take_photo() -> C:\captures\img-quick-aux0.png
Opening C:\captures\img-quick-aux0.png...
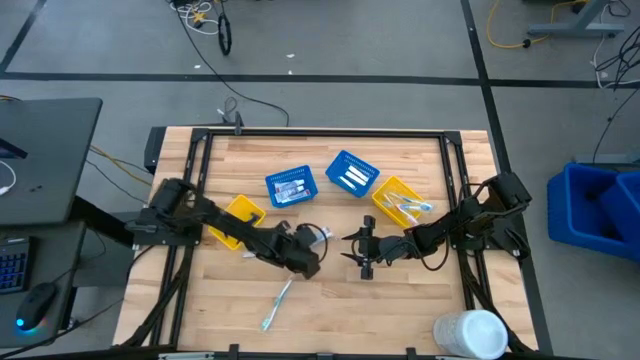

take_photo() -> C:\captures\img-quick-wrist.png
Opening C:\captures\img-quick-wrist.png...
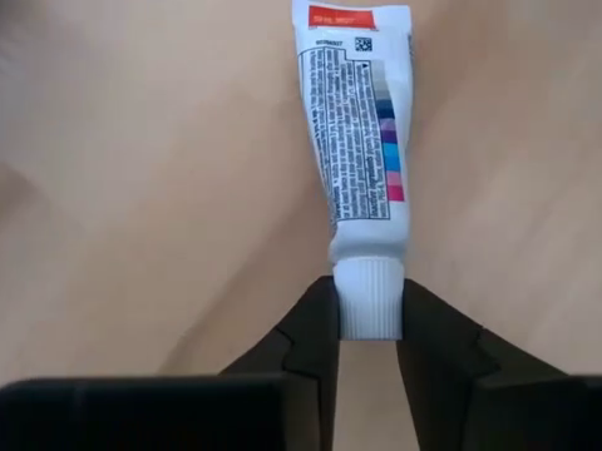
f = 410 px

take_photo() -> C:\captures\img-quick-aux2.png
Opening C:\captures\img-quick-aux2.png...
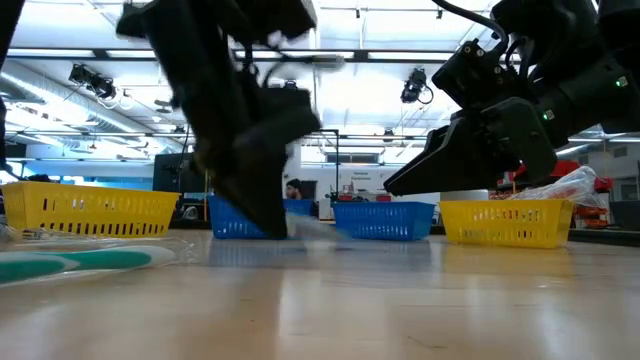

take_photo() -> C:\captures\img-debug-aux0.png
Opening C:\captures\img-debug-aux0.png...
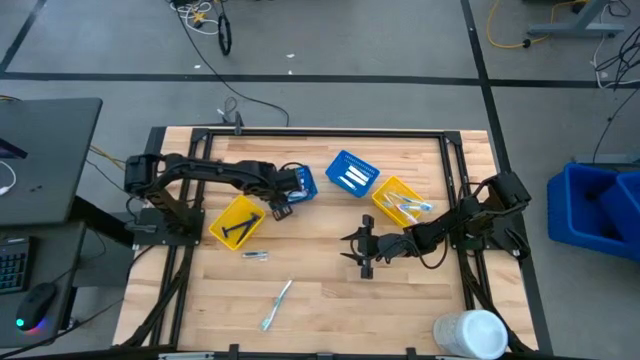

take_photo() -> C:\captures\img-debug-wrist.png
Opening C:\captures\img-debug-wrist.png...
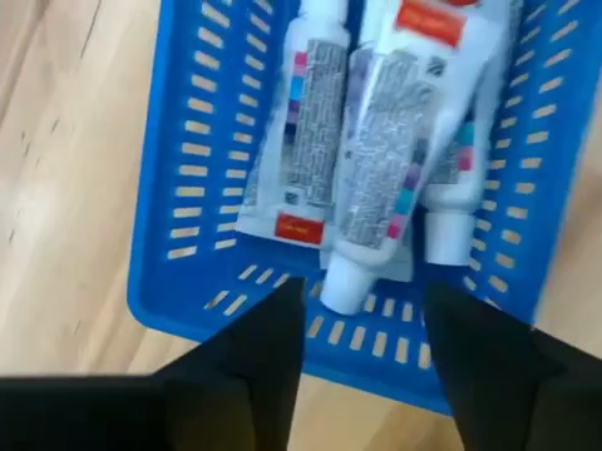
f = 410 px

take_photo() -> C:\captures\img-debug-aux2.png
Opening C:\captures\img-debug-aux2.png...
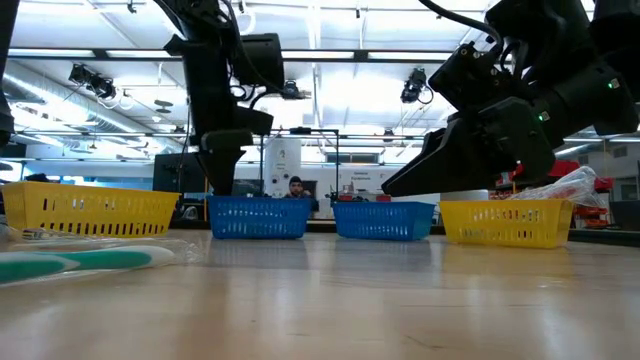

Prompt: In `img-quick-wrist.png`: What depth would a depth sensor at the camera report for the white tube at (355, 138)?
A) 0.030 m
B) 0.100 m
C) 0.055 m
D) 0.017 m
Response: B

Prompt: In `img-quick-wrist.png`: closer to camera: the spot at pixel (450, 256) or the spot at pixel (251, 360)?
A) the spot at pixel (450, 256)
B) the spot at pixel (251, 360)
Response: B

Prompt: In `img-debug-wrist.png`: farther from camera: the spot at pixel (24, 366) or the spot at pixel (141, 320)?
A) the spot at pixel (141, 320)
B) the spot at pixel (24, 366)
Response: B

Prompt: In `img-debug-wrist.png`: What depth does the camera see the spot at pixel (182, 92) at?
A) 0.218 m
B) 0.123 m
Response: B

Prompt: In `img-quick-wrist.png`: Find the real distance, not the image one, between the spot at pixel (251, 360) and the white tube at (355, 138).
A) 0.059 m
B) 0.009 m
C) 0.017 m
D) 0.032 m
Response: A

